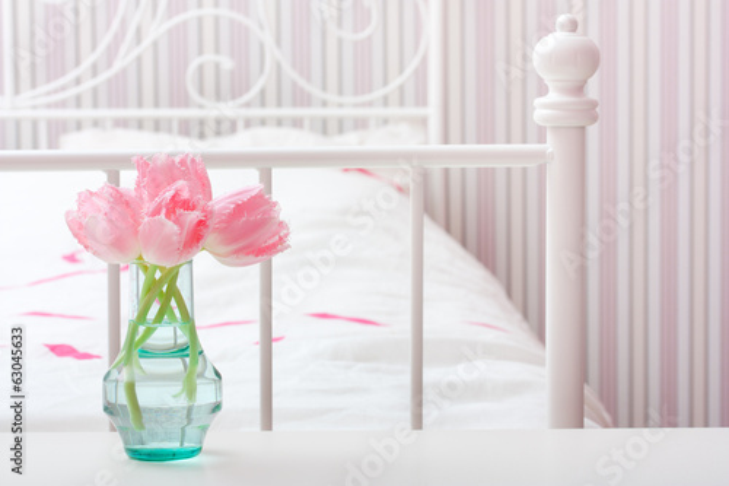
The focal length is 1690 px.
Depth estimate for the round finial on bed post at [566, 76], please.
1.93 m

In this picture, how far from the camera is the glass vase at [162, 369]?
1.53 m

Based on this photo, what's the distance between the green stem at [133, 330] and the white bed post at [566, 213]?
0.61 m

